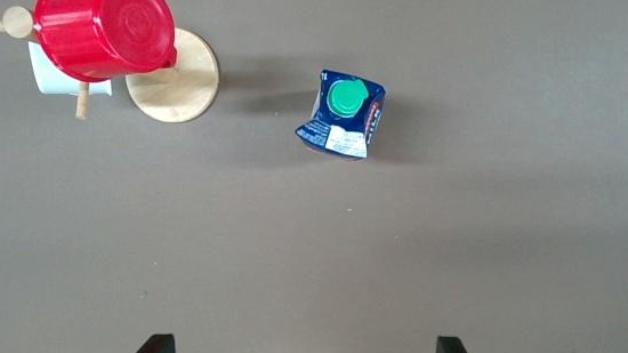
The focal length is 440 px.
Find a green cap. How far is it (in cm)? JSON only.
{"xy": [348, 94], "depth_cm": 40.0}
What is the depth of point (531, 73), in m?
0.58
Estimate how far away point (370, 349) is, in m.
0.65
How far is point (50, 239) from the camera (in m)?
0.63
